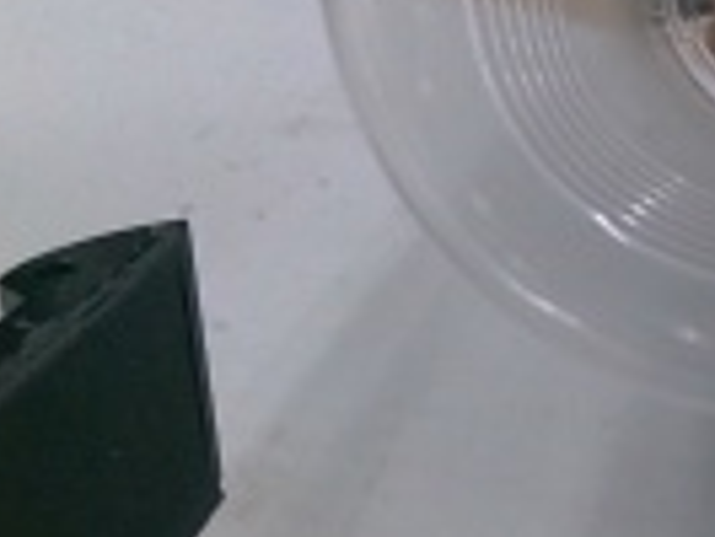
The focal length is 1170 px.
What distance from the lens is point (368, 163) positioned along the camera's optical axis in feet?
1.25

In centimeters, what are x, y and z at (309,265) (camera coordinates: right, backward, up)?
(-1.1, -32.6, 0.1)

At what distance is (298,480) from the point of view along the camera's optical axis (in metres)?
0.25

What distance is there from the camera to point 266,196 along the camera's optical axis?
1.170 ft

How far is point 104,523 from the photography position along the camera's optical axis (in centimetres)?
8.8

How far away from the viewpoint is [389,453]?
26.3 centimetres

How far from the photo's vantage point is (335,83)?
435 mm

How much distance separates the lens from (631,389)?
290 millimetres

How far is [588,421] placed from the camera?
278 millimetres

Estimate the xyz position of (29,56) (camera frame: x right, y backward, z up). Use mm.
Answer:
(-105, -420, 71)

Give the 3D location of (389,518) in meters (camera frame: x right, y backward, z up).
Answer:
(0.008, -0.245, -0.051)

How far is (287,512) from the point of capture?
245mm
